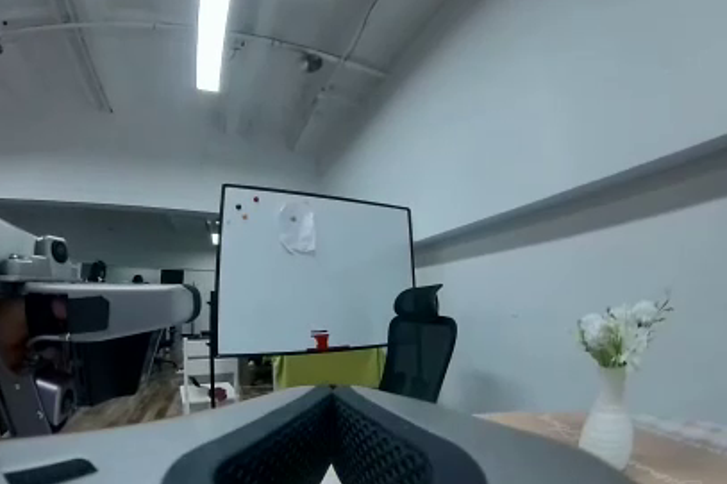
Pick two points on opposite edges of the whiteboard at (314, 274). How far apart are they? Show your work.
Physical size: about 86.5 cm
Edges: (310, 349), (320, 197)
Apparent size = sqrt((320 - 310)^2 + (349 - 197)^2) = 152 px
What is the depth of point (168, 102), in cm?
266.1
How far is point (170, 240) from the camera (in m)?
5.043
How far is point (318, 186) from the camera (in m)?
3.636
